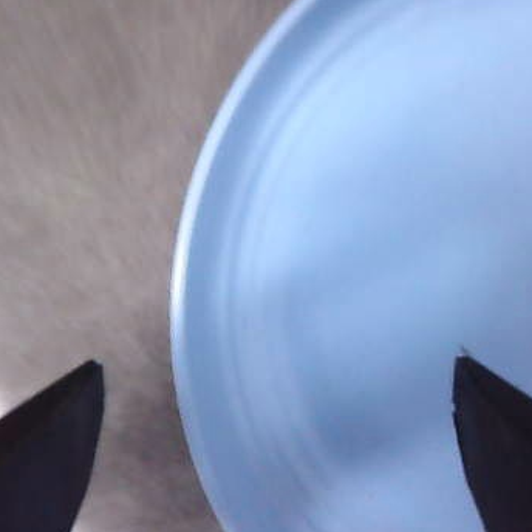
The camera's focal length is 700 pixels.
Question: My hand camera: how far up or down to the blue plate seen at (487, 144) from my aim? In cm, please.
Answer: Jog 2.6cm up.

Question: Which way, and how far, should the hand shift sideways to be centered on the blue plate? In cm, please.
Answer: Something like 5.1cm to the right.

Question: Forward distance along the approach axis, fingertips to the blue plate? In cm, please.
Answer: Estimated 6.4cm.

